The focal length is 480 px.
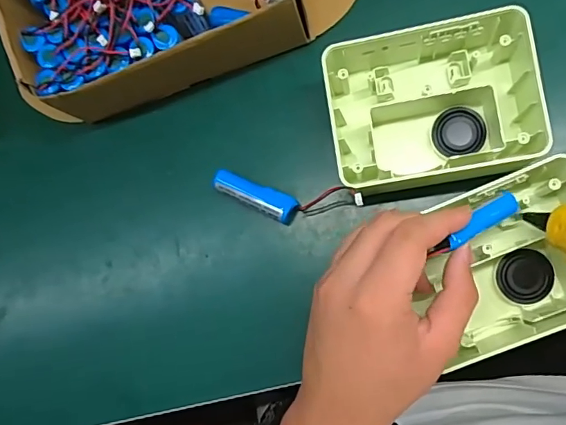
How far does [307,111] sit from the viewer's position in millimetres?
390

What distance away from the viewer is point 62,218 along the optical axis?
0.413m

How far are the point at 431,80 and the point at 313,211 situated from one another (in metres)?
0.136

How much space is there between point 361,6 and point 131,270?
28.9cm

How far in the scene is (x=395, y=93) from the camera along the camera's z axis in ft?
1.228

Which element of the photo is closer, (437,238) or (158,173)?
(437,238)

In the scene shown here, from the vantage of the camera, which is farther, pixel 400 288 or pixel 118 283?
pixel 118 283

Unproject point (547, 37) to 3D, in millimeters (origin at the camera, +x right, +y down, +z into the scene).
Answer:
(201, -132, 361)

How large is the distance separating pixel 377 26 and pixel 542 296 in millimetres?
245

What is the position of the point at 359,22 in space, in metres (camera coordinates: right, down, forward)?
(0.063, -0.153, 0.396)

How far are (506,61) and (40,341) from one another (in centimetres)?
45.0

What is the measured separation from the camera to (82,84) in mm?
360

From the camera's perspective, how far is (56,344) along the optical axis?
42.8 cm

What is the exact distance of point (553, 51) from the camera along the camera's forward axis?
1.176ft

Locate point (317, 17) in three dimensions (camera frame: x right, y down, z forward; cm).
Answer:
(2.9, -15.6, 39.6)

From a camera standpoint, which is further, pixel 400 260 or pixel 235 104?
pixel 235 104

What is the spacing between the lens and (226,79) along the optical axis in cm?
40.9

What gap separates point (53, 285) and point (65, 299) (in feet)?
0.051

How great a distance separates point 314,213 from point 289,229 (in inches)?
0.95

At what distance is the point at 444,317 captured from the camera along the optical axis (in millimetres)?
280

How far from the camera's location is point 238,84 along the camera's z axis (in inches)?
15.92

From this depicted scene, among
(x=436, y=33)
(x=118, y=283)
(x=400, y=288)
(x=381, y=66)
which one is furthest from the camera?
(x=118, y=283)

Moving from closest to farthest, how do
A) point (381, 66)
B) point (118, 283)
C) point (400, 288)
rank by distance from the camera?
point (400, 288)
point (381, 66)
point (118, 283)
